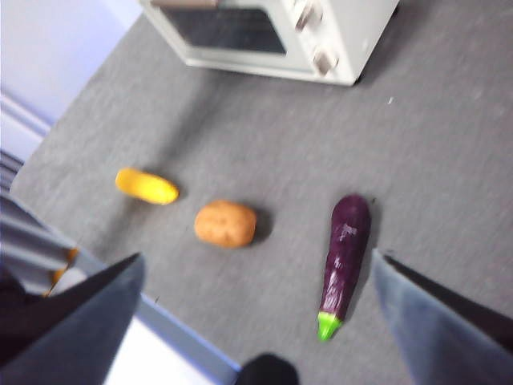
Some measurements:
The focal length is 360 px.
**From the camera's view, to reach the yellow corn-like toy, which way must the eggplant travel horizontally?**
left

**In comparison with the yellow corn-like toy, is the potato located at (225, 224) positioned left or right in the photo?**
right

